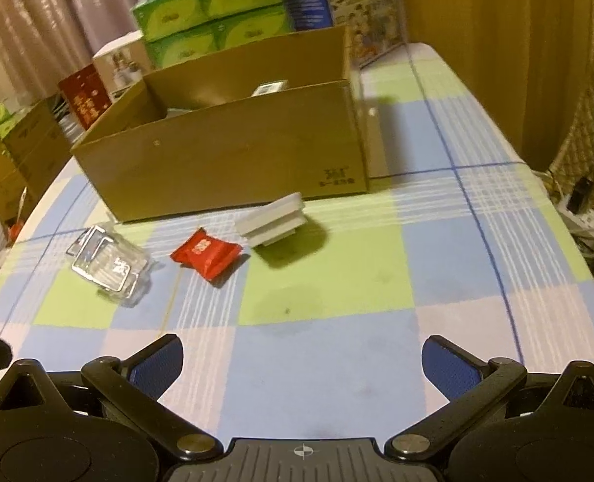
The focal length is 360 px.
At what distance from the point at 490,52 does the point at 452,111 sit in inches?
15.49

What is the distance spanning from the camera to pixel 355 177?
36.7 cm

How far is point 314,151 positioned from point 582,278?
276mm

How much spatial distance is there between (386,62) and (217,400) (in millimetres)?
629

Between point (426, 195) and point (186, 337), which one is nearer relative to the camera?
point (186, 337)

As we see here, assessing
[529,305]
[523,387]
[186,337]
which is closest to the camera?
[523,387]

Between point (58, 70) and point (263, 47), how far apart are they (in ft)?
5.499

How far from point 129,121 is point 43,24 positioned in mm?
1550

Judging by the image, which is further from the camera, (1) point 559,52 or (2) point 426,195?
(1) point 559,52

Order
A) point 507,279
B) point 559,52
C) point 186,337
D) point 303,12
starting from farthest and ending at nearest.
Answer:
point 559,52 → point 303,12 → point 186,337 → point 507,279

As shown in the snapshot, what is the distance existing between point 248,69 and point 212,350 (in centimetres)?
39.7

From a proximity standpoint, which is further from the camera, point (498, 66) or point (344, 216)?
point (498, 66)

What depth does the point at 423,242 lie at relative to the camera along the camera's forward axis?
31.7 centimetres

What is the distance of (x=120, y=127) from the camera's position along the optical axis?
0.458m

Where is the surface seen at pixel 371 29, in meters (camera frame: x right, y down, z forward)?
(0.138, -0.399, 0.598)

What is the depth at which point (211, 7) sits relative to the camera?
1.705 ft

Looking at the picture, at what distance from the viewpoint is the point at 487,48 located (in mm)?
660

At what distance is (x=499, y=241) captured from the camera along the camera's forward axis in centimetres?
29.4

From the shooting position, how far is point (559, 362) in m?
0.202

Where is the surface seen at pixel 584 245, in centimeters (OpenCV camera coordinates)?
(55.2, 0.4, 54.6)

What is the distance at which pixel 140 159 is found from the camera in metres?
0.373

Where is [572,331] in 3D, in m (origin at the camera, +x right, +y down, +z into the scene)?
(0.209, 0.067, 0.214)

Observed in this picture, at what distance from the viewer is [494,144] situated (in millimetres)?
389
